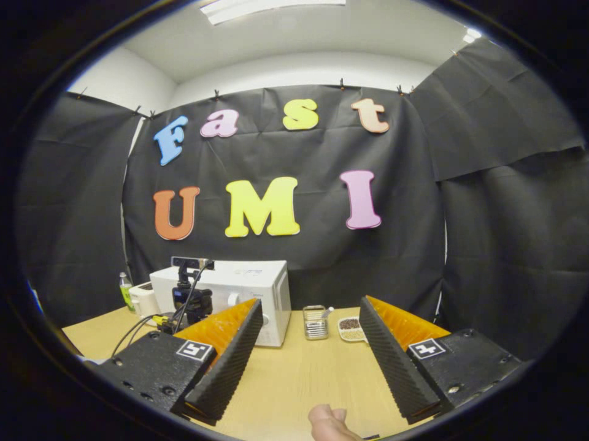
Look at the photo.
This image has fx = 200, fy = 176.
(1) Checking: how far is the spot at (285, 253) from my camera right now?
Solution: 0.834 m
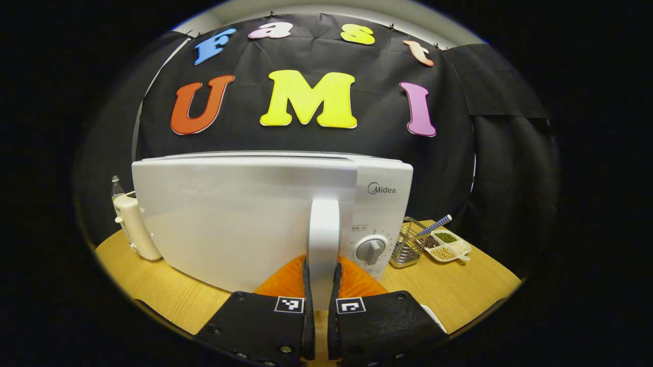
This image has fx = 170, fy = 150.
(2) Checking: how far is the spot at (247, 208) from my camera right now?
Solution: 0.138 m
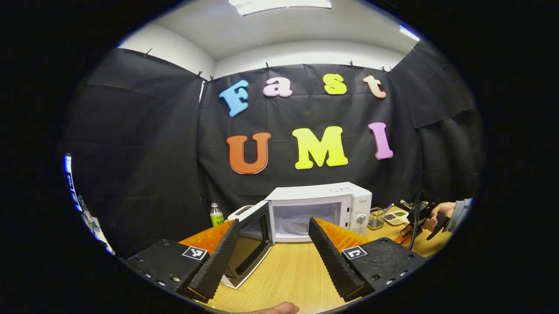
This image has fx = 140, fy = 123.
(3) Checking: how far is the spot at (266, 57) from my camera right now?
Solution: 1.059 m
